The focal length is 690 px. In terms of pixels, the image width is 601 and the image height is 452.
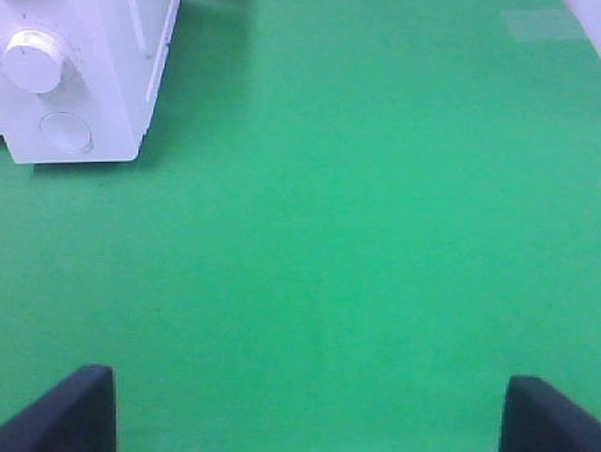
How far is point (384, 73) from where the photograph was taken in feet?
1.965

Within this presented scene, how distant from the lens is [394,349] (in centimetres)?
41.2

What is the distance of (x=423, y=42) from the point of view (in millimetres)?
629

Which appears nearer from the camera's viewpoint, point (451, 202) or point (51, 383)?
point (51, 383)

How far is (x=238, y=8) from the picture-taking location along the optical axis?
0.683 m

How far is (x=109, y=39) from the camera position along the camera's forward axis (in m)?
0.450

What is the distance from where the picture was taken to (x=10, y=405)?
15.69 inches

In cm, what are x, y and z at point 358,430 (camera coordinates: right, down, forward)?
(3.2, 11.2, 37.8)

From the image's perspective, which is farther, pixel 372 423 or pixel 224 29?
pixel 224 29

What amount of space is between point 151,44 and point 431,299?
0.296 metres

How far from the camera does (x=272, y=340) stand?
1.379ft

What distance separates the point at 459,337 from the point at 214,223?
18.6 cm

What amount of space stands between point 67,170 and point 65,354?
0.169 metres

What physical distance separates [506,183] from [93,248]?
297mm

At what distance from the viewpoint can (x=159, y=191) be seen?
513 millimetres

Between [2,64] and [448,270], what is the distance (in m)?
0.317

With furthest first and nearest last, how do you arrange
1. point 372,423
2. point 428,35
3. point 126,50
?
point 428,35, point 126,50, point 372,423

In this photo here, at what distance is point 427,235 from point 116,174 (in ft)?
0.779

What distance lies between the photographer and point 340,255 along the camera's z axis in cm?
46.4

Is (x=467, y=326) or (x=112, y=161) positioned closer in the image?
(x=467, y=326)

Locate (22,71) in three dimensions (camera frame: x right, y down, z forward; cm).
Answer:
(-17.3, -9.7, 44.2)

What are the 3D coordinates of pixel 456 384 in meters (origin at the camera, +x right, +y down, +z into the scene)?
(0.090, 0.091, 0.394)

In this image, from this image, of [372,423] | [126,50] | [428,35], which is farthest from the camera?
[428,35]
